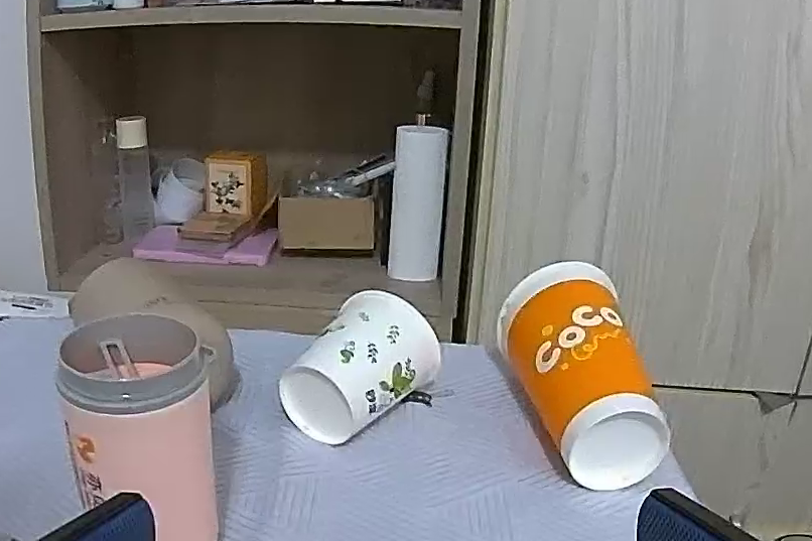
Swiping on a touchscreen showing this image from the orange paper cup located at (566, 346) straight over to the pink cup located at (152, 383), would the swipe go right or left?
=> left
From the camera's view, can you rule out the orange paper cup located at (566, 346) being to the left of the pink cup located at (152, 383)?
=> yes
